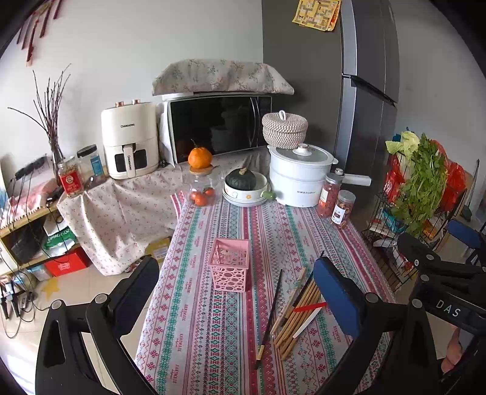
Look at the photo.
The camera's distance to the green squash comes out to 63.4cm.
The distance between the lens and the cream air fryer is 57.1cm.
A string stretched from the green squash seen at (240, 179) to the cream air fryer seen at (129, 129) would measure 46.1cm.
From the image, the width of the green squash is estimated at 10.8cm.
